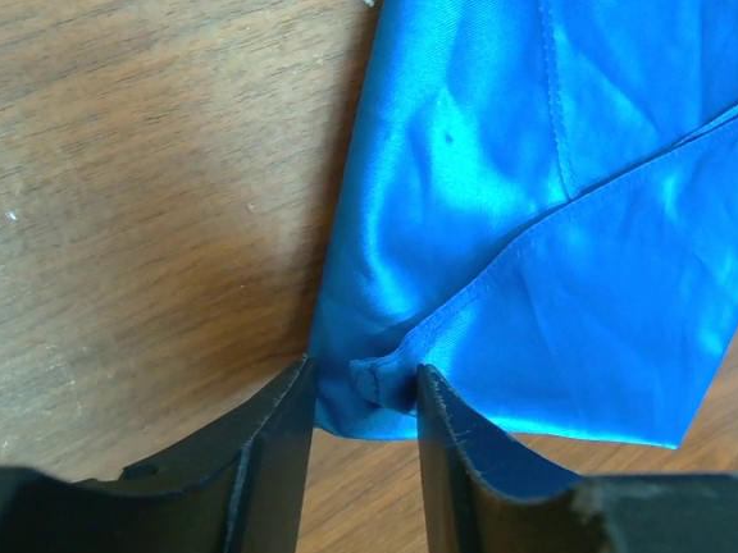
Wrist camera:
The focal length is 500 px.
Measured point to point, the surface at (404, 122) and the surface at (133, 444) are 12.8 cm apart.
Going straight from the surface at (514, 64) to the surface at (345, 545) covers 19.5 cm.
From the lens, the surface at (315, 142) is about 15.1 cm away.
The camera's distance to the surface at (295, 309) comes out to 16.3 cm.
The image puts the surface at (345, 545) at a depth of 20.3 cm.
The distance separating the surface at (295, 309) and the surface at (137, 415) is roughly 5.7 cm.
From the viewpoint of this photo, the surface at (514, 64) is 16.5 cm away.
